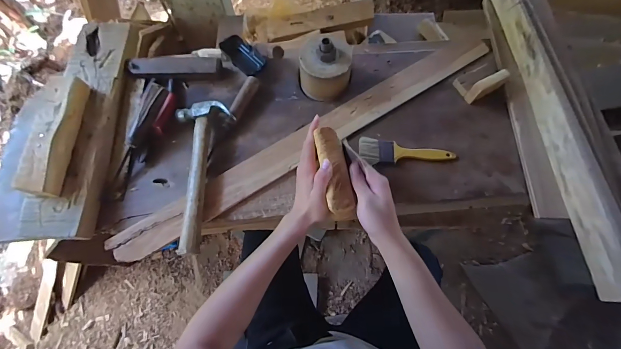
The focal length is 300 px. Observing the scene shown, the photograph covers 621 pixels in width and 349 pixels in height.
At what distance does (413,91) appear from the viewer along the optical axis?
613 mm

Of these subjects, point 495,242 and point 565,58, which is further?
point 495,242

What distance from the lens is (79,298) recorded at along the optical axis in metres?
1.321

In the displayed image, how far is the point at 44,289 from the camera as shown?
139.1 centimetres

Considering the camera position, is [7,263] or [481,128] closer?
[481,128]

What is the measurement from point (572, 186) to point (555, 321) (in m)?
0.934

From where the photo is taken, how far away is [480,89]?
1.878 ft

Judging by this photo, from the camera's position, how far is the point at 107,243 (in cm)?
50.8

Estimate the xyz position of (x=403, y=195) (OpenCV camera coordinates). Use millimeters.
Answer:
(173, 39, 558)

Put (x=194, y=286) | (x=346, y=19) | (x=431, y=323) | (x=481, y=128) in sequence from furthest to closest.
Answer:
1. (x=194, y=286)
2. (x=346, y=19)
3. (x=481, y=128)
4. (x=431, y=323)

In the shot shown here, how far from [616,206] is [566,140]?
0.420 ft

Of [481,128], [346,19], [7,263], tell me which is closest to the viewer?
[481,128]

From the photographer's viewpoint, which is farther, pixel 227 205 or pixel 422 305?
pixel 227 205

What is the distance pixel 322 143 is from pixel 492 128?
1.223 ft

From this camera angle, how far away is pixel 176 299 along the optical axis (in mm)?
1199

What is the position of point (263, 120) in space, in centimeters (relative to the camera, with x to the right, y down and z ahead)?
(-9.4, -10.7, 59.5)

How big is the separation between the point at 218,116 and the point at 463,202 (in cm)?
49.2

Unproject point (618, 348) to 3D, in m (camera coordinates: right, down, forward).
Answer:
(1.114, 0.630, 1.086)

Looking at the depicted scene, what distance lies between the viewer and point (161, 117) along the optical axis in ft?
1.911

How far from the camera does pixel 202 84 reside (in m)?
0.628

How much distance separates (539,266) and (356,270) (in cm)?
71.6

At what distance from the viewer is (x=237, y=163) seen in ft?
1.859

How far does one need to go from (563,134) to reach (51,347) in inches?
78.74
